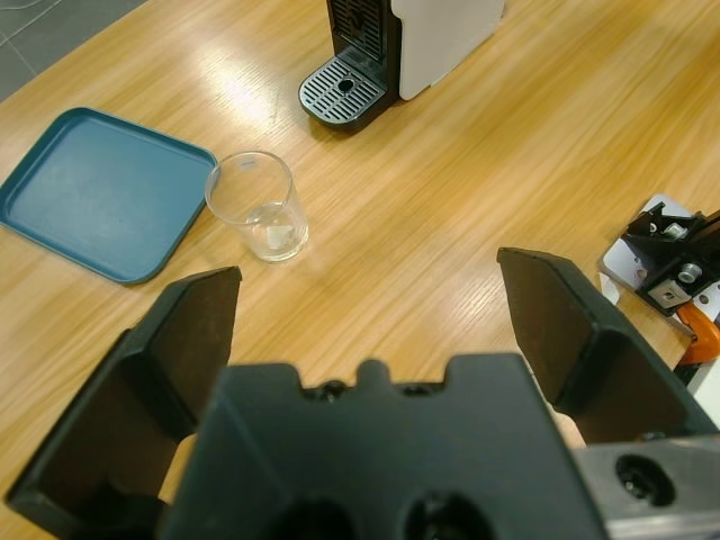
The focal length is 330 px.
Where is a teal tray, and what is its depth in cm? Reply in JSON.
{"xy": [91, 190], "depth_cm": 37.4}
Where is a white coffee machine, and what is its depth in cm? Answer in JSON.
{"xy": [443, 34], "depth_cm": 35.0}
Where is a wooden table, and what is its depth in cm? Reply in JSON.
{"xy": [473, 190], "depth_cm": 36.0}
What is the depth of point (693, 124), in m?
0.377
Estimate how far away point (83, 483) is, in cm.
5.8
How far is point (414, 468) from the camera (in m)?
0.043
